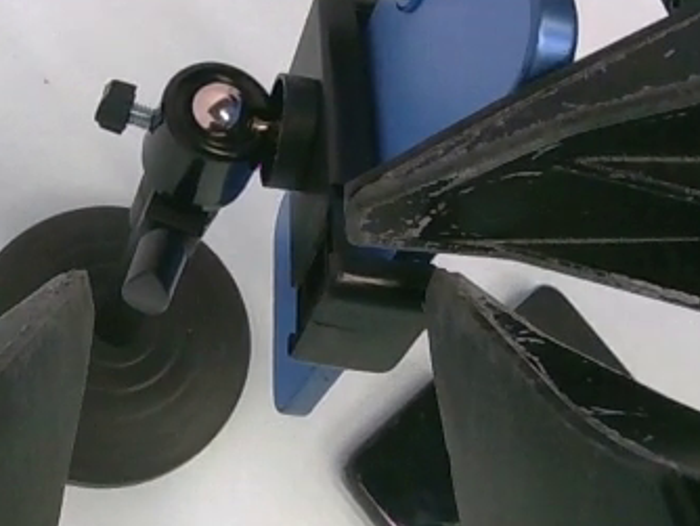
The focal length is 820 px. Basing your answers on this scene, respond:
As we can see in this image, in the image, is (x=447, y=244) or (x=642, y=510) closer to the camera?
(x=642, y=510)

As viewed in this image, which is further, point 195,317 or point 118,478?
point 195,317

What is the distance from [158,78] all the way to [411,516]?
0.22 meters

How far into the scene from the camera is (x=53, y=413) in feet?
0.40

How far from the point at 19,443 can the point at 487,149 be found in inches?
3.01

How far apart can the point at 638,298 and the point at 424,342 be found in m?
0.12

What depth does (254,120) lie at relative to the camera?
0.18 meters

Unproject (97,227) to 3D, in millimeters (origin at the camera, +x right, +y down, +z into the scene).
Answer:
(-106, -15, 335)

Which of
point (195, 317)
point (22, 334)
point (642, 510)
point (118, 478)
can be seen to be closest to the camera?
point (642, 510)

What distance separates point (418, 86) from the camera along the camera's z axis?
15.6 centimetres

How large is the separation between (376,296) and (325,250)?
1.3 centimetres

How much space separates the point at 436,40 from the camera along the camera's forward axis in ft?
0.50

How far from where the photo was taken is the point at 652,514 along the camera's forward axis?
0.07 m

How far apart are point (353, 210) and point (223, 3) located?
31.1 cm

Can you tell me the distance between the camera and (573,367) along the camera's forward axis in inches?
3.99

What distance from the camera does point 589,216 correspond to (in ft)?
0.45

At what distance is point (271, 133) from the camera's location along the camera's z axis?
0.18 m

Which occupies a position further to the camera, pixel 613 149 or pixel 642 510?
pixel 613 149

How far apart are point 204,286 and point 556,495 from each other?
27.0 cm

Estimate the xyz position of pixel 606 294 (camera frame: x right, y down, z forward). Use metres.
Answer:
(0.127, 0.015, 0.425)

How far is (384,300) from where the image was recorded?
155 mm

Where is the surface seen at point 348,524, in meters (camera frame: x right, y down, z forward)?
(-0.001, 0.102, 0.336)

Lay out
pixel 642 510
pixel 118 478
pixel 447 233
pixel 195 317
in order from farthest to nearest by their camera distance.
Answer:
pixel 195 317, pixel 118 478, pixel 447 233, pixel 642 510
